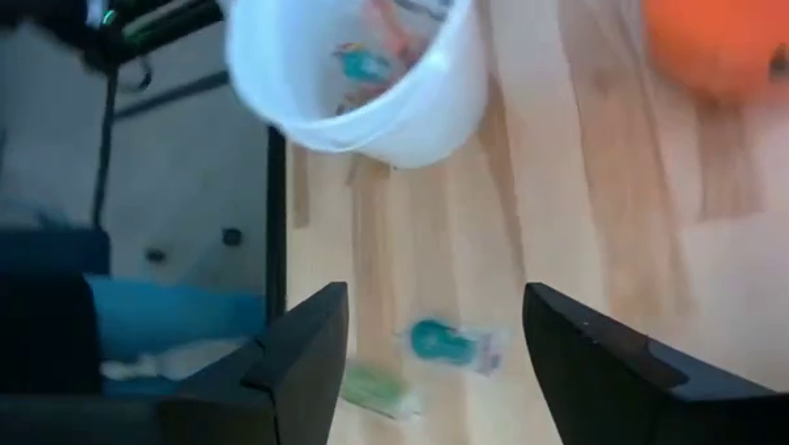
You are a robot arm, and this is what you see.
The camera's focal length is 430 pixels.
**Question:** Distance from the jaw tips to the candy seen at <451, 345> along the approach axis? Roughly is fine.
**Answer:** 14 cm forward.

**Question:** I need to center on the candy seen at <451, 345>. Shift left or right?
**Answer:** My answer: right.

